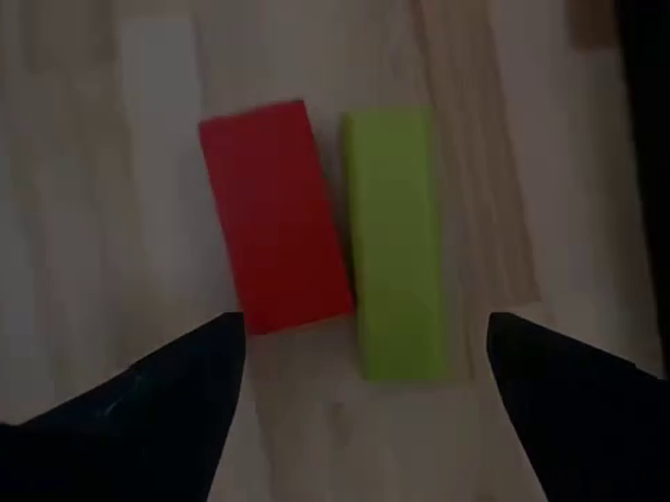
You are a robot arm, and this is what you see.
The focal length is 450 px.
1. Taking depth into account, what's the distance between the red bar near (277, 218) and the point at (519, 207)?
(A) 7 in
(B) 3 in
B
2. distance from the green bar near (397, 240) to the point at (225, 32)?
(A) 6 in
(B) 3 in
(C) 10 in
B
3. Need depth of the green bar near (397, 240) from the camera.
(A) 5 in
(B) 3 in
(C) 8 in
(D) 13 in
A
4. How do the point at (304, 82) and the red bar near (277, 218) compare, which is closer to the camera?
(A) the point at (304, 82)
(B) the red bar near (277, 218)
B
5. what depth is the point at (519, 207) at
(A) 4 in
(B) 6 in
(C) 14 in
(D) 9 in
B
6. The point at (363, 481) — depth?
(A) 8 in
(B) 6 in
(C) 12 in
B
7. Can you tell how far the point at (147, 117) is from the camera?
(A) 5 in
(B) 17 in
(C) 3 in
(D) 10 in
A
